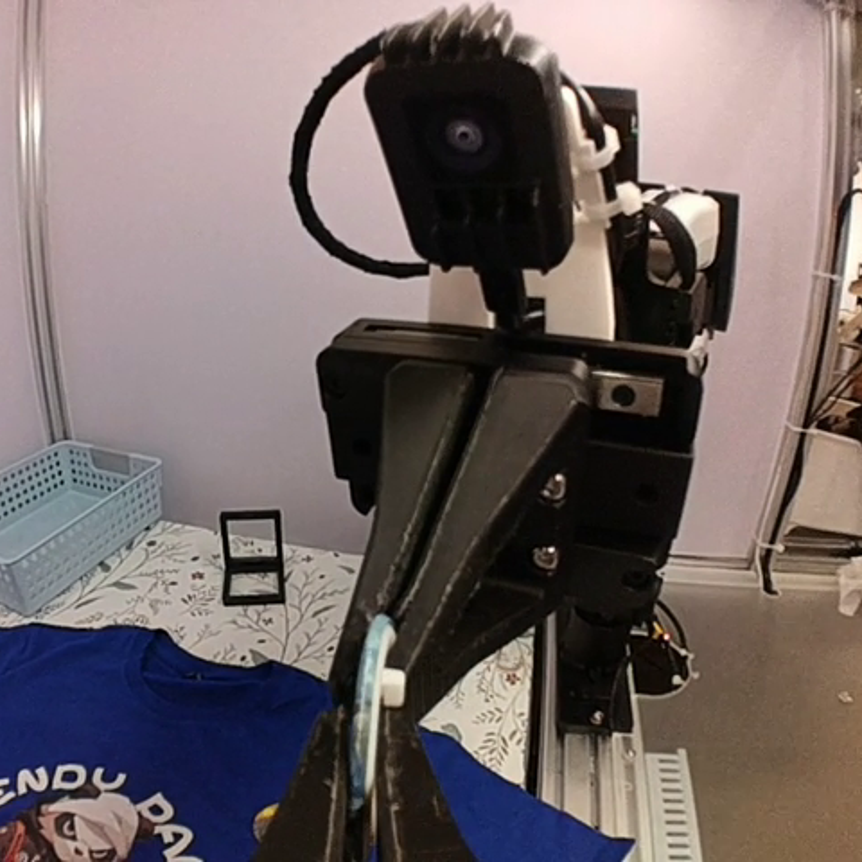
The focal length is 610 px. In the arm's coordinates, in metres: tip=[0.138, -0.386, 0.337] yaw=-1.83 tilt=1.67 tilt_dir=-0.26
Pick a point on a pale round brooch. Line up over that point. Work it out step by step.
Pale round brooch: pixel (370, 697)
Spot straight below the gripper: below the image
Gap right in the image ~ 0.002 m
Gap up in the image ~ -0.003 m
Image right, in the arm's axes = (cos(yaw), sin(yaw)) = (cos(-1.83), sin(-1.83)) = (-0.256, -0.967)
Image up, in the arm's axes = (-sin(yaw), cos(yaw)) = (0.967, -0.256)
Move = gap right * image right + gap up * image up = 0.002 * (-0.256, -0.967) + (-0.003) * (0.967, -0.256) = (-0.003, -0.001) m
Target = tip + move = (0.138, -0.386) + (-0.003, -0.001) = (0.135, -0.387) m
Distance to move = sqrt((-0.003)**2 + (-0.001)**2) = 0.003 m
Lined up before moving (within 0.02 m)? 0.003 < 0.02, so yes
